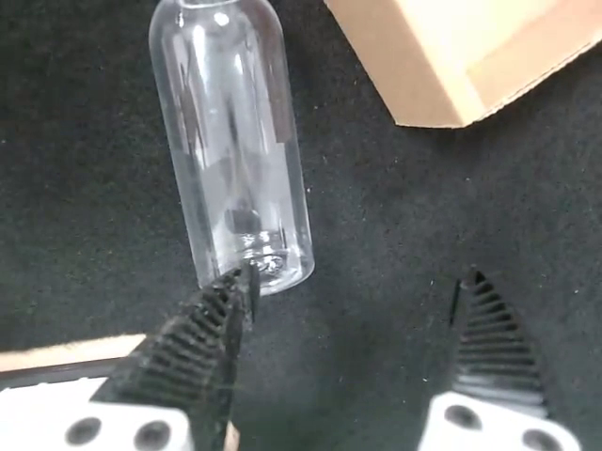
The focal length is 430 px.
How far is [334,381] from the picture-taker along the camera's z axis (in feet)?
0.653

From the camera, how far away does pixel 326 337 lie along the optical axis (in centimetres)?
19.4

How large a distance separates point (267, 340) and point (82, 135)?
11.2cm

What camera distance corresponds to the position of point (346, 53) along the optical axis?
167mm

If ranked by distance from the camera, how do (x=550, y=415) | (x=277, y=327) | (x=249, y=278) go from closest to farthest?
1. (x=550, y=415)
2. (x=249, y=278)
3. (x=277, y=327)

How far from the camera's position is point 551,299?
0.206 meters

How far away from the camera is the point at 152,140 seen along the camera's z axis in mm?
164

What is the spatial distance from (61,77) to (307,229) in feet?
0.355

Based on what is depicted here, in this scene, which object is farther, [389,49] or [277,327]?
[277,327]

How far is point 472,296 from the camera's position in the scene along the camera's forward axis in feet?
0.341

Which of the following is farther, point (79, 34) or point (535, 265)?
point (535, 265)

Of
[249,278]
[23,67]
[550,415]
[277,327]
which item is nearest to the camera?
[550,415]

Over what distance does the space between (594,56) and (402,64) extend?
4.33 inches

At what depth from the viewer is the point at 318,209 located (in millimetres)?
179

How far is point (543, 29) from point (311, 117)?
0.090m

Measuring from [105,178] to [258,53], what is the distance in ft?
0.255

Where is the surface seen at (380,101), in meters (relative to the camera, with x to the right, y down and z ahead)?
(0.035, -0.049, 0.173)

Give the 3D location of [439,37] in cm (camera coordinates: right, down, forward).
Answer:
(3.9, -4.9, 11.5)

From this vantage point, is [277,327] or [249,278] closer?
[249,278]

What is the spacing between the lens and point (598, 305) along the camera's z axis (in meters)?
0.211

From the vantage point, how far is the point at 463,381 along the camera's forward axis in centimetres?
8.2

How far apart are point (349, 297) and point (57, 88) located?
0.142m

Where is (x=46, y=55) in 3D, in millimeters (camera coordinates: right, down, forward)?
(-89, -59, 152)
